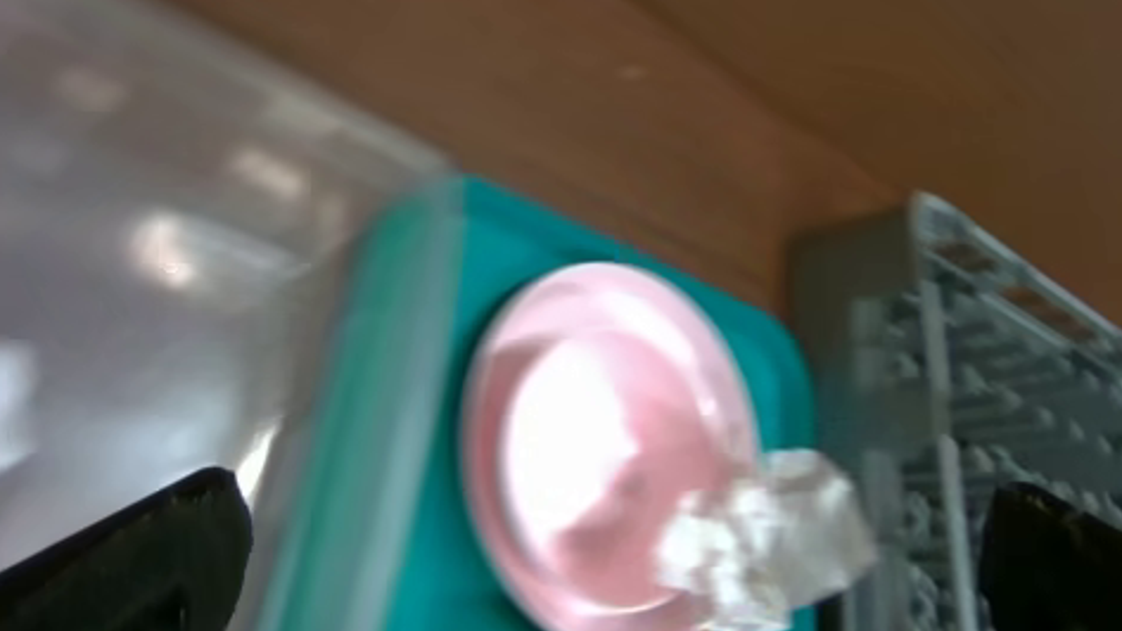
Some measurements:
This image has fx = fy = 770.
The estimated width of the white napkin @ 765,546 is 85 millimeters.
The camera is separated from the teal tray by 313 millimeters.
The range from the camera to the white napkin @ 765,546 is 339 millimeters.
